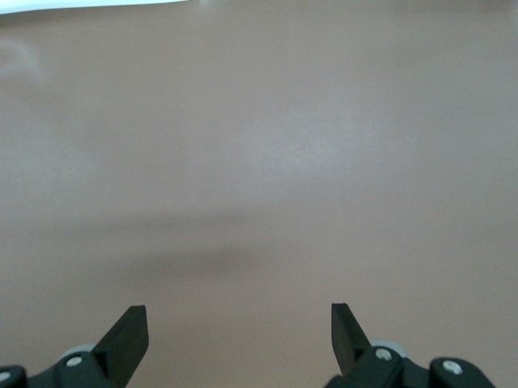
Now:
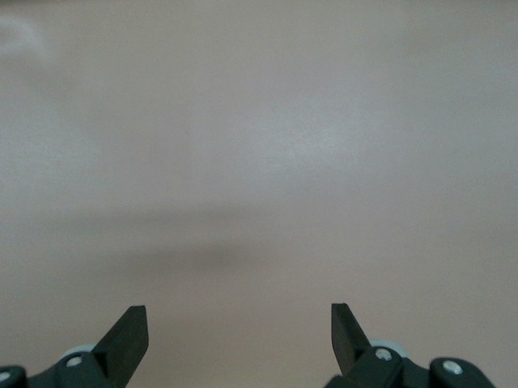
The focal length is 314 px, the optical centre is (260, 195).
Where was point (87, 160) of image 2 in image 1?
[84, 177]
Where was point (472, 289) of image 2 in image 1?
[470, 298]
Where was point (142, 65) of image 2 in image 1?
[136, 82]
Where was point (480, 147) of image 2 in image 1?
[472, 156]
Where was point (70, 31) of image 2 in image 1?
[66, 51]
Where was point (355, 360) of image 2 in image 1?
on the gripper
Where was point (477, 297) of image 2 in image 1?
[475, 305]
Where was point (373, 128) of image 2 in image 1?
[365, 140]
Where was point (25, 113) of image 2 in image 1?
[22, 132]
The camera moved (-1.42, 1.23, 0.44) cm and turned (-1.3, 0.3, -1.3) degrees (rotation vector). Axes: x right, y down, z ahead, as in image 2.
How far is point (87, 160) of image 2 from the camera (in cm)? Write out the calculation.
Match in image 1: (84, 177)
Lens distortion: small
Corrected for the turn = (84, 177) rotated by (1.3, -0.3, 1.3) degrees = (82, 166)
Parallax in y = 166 - 160 = 6 px, too small to triangulate
Depth by eye: about 62.6 cm
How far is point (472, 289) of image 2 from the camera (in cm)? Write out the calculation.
Match in image 1: (470, 298)
Lens distortion: small
Corrected for the turn = (470, 298) rotated by (1.3, -0.3, 1.3) degrees = (464, 294)
Parallax in x = 464 - 472 = -8 px, too small to triangulate
Depth by eye: about 64.5 cm
